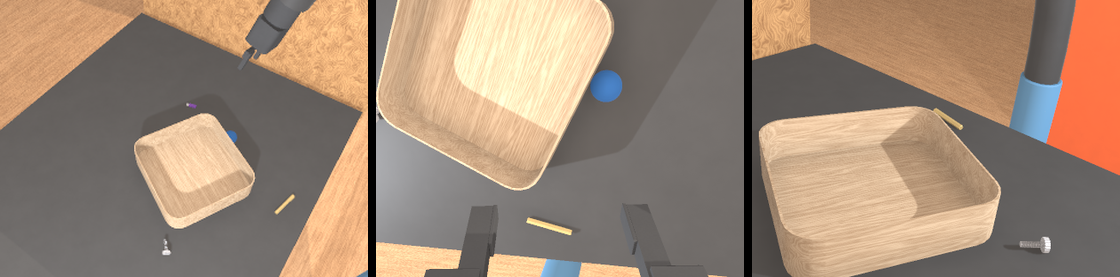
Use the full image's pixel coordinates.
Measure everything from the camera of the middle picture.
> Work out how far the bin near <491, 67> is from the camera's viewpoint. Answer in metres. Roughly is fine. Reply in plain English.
The estimated depth of the bin near <491, 67> from the camera is 0.47 metres.
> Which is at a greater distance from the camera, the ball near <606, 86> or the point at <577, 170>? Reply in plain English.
Comparing how far the ball near <606, 86> and the point at <577, 170> are from the camera, the farther is the point at <577, 170>.
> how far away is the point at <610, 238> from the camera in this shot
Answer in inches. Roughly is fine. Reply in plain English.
Looking through the camera, the point at <610, 238> is about 21 inches away.
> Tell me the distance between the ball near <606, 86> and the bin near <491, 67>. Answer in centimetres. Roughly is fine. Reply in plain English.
Straight-line distance, the ball near <606, 86> to the bin near <491, 67>: 17 centimetres.
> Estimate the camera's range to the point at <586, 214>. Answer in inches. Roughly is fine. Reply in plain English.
From the lens, the point at <586, 214> is about 20 inches away.
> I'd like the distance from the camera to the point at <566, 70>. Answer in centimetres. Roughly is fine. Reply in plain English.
Seen from the camera, the point at <566, 70> lies at a depth of 45 centimetres.
